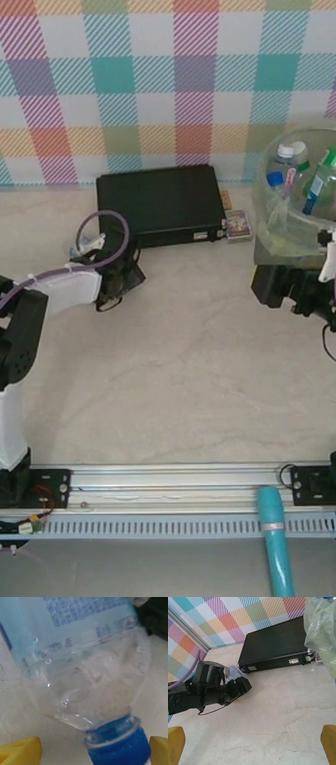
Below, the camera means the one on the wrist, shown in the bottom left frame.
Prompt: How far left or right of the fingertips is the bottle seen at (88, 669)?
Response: Left by 0.1 in

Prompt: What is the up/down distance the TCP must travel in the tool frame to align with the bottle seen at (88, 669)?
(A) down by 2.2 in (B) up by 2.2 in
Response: B

